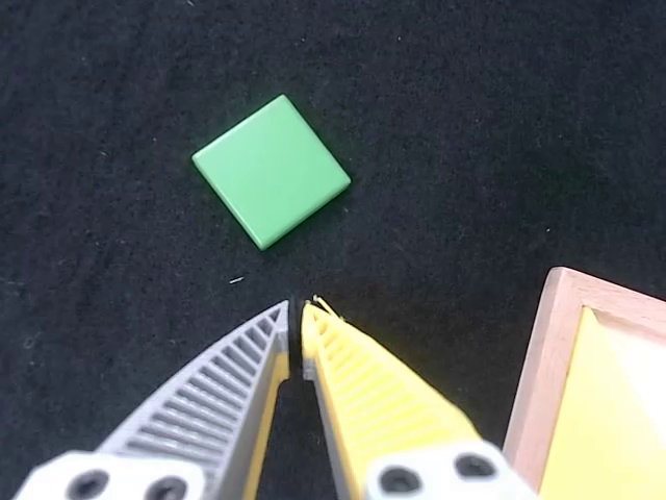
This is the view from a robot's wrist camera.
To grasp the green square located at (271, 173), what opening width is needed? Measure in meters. Probably around 0.035m.
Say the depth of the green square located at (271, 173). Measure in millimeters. I'd estimate 144mm.
